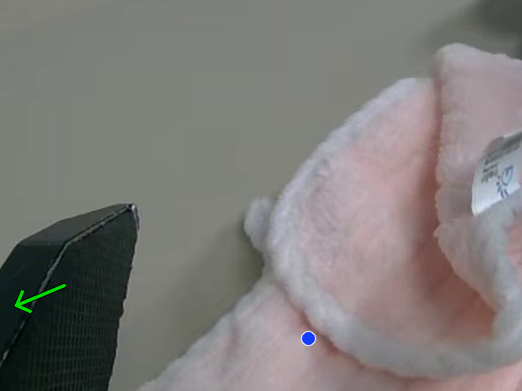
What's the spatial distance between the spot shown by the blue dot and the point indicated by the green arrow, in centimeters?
Estimated: 12.5 cm.

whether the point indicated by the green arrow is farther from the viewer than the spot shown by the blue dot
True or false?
False.

